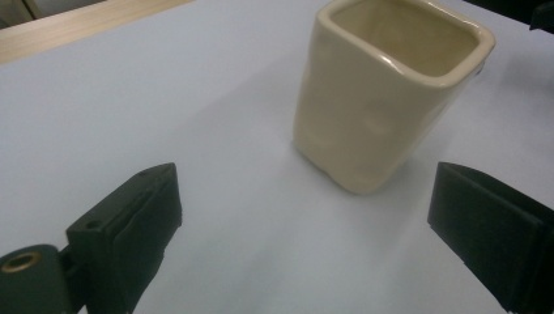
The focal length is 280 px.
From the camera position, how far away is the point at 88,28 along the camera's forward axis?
13.23 inches

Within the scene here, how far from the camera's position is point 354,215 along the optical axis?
0.202 meters

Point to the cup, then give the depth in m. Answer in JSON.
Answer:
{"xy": [379, 92], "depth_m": 0.137}

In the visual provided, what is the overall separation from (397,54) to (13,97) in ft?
0.995

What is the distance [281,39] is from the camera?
325 mm

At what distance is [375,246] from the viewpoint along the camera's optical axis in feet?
0.626

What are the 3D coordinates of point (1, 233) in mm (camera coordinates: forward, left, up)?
(169, 165, -46)

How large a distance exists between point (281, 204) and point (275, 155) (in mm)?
44

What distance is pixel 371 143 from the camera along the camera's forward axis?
16.0 cm

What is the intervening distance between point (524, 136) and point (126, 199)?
344 mm

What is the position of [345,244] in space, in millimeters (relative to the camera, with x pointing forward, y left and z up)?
(189, -46, -58)

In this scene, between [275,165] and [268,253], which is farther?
[275,165]

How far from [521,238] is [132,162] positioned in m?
0.216

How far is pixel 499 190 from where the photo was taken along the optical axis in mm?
72

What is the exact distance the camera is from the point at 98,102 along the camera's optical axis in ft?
0.780

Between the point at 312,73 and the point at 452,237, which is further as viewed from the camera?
the point at 312,73

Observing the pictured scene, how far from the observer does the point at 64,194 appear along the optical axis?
0.187 metres

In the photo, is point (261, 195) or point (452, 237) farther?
point (261, 195)
